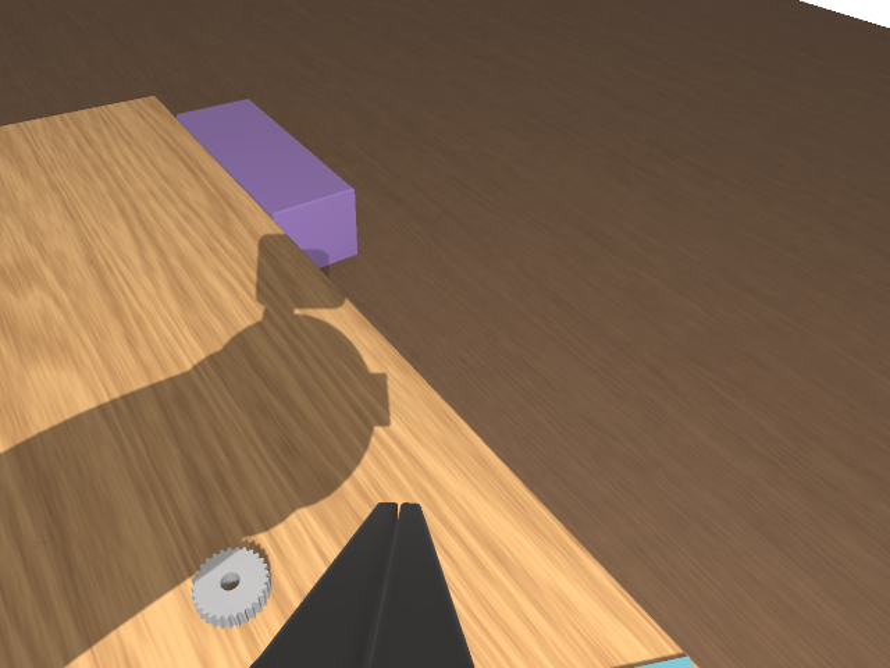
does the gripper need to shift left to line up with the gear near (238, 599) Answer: yes
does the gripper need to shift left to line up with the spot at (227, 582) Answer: yes
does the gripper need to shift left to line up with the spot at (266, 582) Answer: yes
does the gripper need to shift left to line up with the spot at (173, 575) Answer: yes
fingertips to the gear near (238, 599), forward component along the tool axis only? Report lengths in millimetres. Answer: Along the gripper's pointing direction, the gear near (238, 599) lies ahead of the fingertips by 176 mm.
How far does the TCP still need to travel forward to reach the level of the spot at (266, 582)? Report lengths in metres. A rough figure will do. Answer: To be level with the spot at (266, 582), the gripper must still advance 0.19 m.
